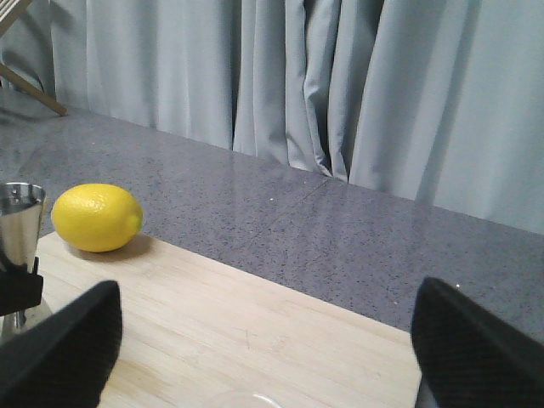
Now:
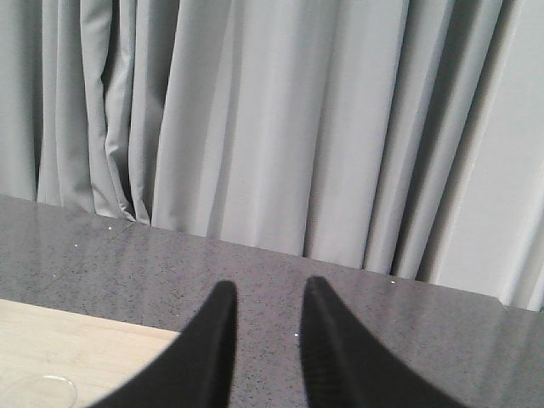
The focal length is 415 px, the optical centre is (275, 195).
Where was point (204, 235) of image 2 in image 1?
[413, 198]
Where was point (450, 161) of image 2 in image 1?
out of view
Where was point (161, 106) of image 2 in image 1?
[371, 33]
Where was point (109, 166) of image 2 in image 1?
[307, 111]
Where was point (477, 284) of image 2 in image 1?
out of view
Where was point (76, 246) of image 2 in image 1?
[271, 200]
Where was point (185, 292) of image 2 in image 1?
[401, 272]
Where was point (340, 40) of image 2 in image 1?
out of view
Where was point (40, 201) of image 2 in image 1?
[236, 149]
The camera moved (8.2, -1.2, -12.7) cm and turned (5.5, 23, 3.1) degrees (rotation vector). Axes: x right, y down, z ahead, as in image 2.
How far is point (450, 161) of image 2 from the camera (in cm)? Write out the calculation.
Same point in image 1: out of view, so can't triangulate
Depth ≈ 70.0 cm
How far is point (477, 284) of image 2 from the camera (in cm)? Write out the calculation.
Same point in image 1: out of view, so can't triangulate
Depth ≈ 74.5 cm
